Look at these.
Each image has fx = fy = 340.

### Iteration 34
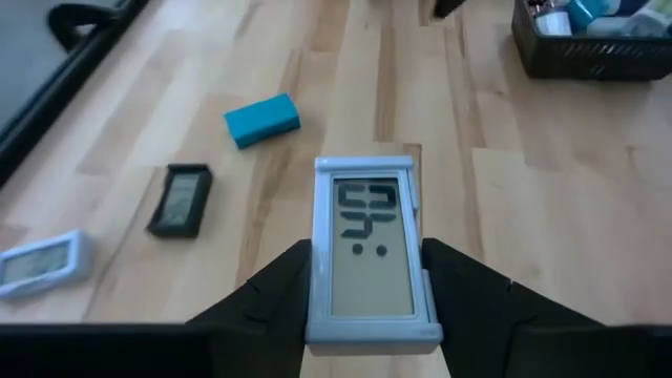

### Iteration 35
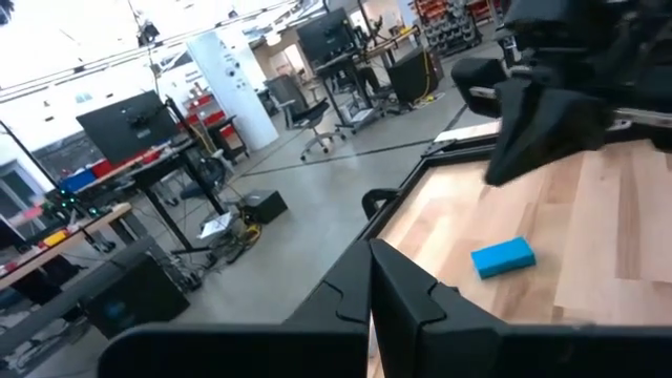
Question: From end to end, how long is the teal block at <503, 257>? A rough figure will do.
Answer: About 64 mm.

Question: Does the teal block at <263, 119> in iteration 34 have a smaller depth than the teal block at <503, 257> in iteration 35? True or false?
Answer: True.

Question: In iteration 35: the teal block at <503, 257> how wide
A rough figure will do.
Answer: About 34 mm.

